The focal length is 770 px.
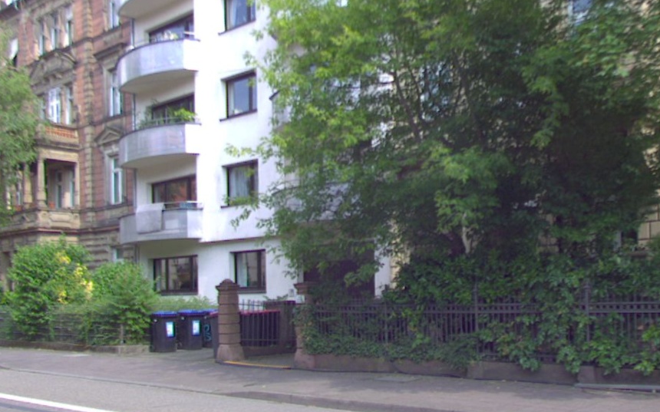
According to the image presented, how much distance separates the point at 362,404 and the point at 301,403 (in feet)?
3.97

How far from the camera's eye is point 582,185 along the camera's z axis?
11.1 meters

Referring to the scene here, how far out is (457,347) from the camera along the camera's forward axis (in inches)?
491

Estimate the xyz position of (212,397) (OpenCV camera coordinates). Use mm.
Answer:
(-1932, 3082, 12604)

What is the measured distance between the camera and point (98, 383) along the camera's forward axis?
48.7 ft

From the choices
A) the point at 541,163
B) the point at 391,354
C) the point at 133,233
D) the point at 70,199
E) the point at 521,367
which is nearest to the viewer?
the point at 521,367

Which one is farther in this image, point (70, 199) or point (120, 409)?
point (70, 199)

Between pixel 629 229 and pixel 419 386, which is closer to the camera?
pixel 629 229

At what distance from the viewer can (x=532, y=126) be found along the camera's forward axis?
11.0m

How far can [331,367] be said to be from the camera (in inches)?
574

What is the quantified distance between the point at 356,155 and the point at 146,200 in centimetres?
1759

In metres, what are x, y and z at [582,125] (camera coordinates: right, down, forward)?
(3.63, -1.11, 10.93)

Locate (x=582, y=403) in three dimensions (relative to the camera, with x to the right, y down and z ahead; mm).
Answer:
(3300, 2490, 9607)

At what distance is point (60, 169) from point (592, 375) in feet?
95.5

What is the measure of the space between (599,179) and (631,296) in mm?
1798

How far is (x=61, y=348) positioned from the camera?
2218cm

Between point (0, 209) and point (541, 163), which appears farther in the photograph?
point (0, 209)

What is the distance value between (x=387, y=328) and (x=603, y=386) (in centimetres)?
423

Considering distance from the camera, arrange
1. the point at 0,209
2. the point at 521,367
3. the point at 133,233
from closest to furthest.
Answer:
the point at 521,367 → the point at 133,233 → the point at 0,209

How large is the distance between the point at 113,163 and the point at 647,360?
2627 cm

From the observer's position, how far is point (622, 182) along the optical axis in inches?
428

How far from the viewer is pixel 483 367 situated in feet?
40.0

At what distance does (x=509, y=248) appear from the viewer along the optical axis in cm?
1336
